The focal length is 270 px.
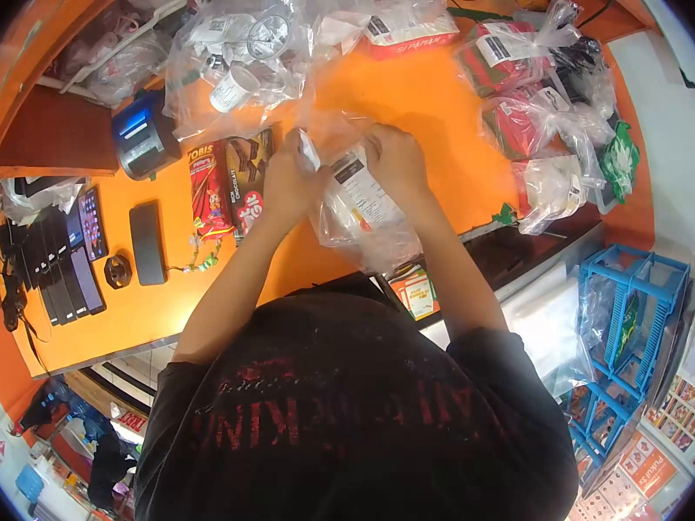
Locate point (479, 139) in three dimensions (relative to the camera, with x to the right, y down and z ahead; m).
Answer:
(0.245, -0.224, 0.414)

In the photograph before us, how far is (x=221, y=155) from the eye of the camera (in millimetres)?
394

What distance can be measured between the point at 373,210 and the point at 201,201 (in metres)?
0.28

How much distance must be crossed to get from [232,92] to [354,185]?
0.23m

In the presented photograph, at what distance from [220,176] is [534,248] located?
3.472 ft

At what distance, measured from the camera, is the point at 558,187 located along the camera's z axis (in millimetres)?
354

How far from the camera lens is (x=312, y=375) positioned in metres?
0.19

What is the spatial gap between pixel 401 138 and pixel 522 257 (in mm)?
830

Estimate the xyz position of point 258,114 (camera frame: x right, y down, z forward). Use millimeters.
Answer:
(-140, -231, 359)

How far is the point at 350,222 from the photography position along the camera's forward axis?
38.3cm

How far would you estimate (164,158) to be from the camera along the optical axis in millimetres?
372

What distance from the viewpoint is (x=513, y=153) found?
0.41m

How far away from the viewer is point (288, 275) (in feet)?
1.49

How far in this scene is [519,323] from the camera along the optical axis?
18.62 inches

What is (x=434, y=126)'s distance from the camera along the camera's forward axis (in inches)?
16.15

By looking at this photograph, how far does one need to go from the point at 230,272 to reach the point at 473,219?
420 mm

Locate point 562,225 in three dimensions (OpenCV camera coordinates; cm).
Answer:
(83.0, -13.5, 78.1)
